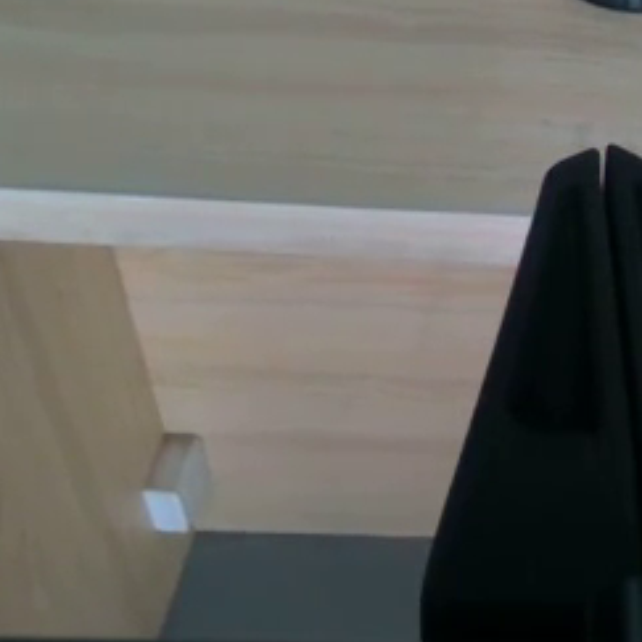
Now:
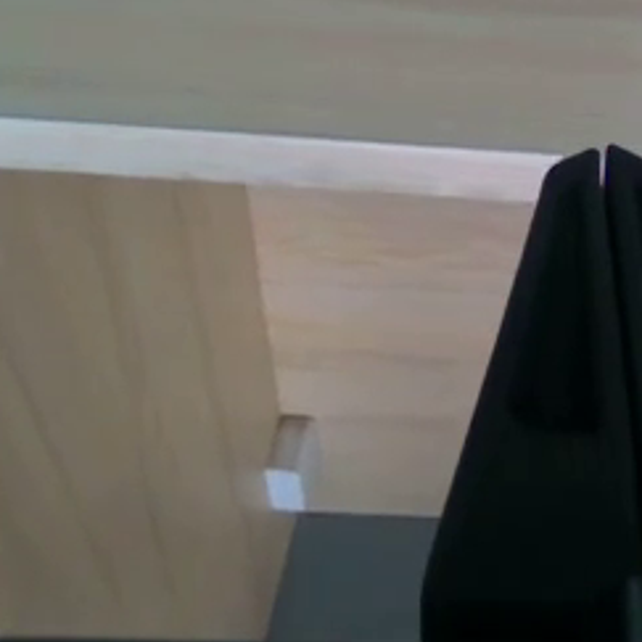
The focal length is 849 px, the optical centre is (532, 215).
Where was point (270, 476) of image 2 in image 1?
[149, 497]
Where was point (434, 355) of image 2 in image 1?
[315, 371]
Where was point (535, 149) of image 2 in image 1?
[29, 182]
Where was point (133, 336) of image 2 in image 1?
out of view
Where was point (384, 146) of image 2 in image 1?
out of view
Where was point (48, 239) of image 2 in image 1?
out of view
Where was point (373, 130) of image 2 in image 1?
out of view
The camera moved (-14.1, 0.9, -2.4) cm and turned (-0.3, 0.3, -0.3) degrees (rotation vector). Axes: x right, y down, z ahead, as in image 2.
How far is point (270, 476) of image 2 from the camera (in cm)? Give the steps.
Same point in image 1: (149, 497)
Lens distortion: small
Corrected for the turn = (149, 497) rotated by (0.3, -0.3, 0.3) degrees = (143, 491)
Shift in x = 143 - 270 = -127 px
Pixels from centre = 143 - 532 = -389 px
Depth = (focal length * move right - pixels from centre * move ahead) / shift = (849 * (-14.1) - (-389) * (-2.4)) / (-127) = (-11970.9 - 933.6) / (-127) = -12904.5 / (-127) = 101.6 cm
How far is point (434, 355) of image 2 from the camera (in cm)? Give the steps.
Same point in image 1: (315, 371)
Lens distortion: small
Corrected for the turn = (315, 371) rotated by (0.3, -0.3, 0.3) degrees = (310, 365)
Shift in x = 310 - 434 = -124 px
Pixels from centre = 310 - 532 = -222 px
Depth = (focal length * move right - pixels from centre * move ahead) / shift = (849 * (-14.1) - (-222) * (-2.4)) / (-124) = (-11970.9 - 532.8) / (-124) = -12503.7 / (-124) = 100.8 cm
